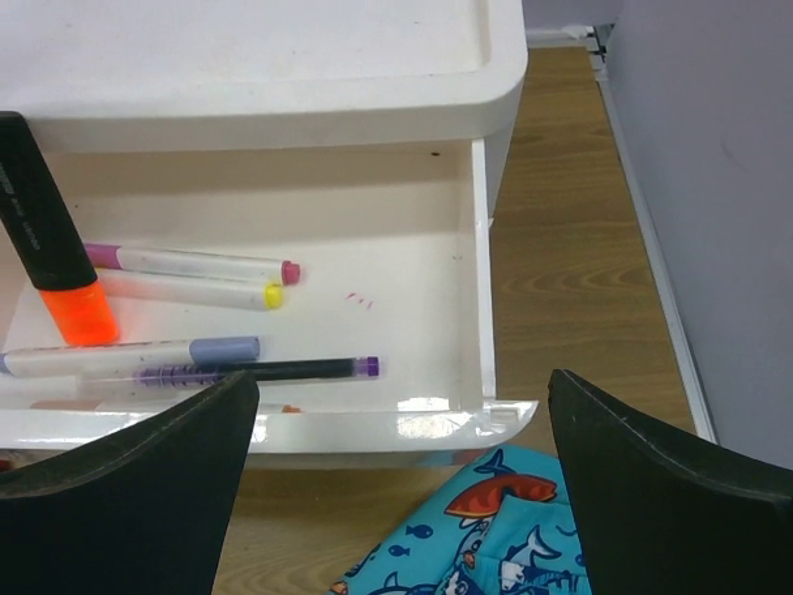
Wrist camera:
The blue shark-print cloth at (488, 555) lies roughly 0.26 meters from the fingertips.
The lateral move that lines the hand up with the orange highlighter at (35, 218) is 0.15 meters left.
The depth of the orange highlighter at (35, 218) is 0.21 meters.
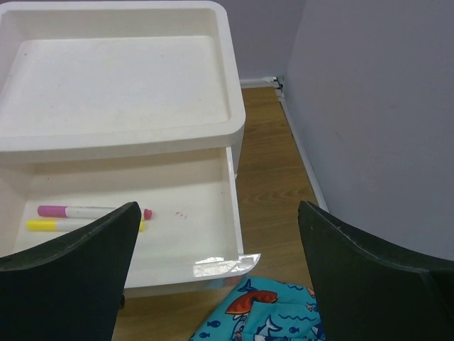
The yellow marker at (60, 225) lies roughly 0.24 meters from the fingertips.
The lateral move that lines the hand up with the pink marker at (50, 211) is 0.19 meters left.
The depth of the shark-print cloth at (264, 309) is 0.41 meters.
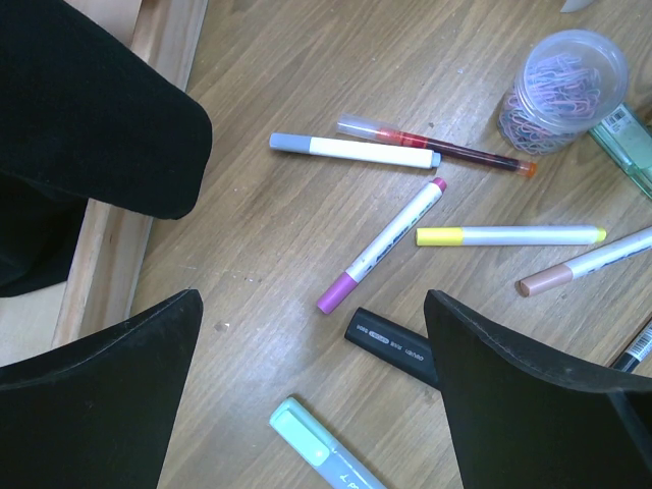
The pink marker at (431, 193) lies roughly 0.16 meters from the fingertips.
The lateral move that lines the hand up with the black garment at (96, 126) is 0.08 meters left.
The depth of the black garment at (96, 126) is 0.15 meters.
